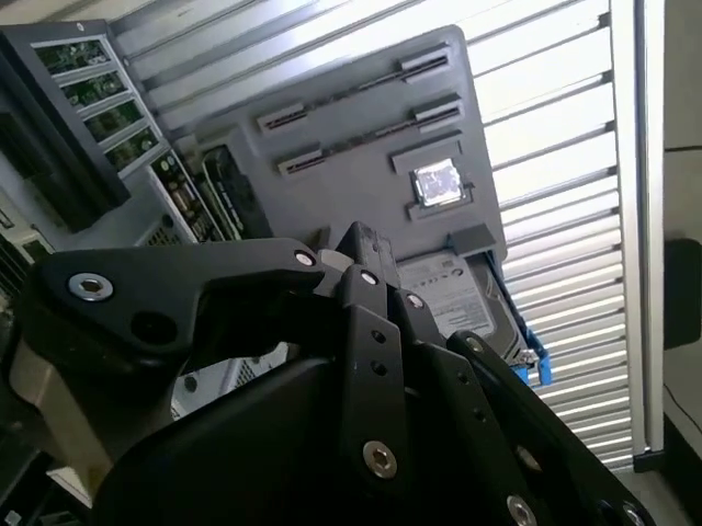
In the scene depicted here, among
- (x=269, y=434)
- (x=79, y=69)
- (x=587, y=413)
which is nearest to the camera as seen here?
(x=269, y=434)

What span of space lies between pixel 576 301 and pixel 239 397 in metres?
0.440

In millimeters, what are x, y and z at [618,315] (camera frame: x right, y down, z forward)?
(277, 55, 445)

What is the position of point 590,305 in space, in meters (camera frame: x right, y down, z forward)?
(0.246, 0.044, 0.441)

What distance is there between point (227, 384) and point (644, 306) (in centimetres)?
41.6

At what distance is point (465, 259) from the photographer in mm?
367

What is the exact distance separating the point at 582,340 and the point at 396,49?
0.355m

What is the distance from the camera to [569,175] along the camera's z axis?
0.367 metres

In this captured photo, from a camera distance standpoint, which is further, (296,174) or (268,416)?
(296,174)

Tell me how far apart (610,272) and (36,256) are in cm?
45.5

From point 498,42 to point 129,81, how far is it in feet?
0.888

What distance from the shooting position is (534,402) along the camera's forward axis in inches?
3.99

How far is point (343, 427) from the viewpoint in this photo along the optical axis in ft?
0.214

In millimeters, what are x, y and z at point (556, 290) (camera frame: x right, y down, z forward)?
(205, 28, 428)

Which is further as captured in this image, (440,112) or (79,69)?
(440,112)

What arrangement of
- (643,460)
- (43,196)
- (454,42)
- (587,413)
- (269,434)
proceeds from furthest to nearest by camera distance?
1. (643,460)
2. (587,413)
3. (454,42)
4. (43,196)
5. (269,434)

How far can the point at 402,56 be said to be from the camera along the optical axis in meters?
0.313

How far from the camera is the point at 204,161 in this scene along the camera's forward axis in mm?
287

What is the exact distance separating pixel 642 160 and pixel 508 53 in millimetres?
153

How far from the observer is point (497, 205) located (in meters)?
0.376

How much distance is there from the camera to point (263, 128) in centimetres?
33.4

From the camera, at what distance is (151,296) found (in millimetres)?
74

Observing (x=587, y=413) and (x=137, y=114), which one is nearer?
(x=137, y=114)
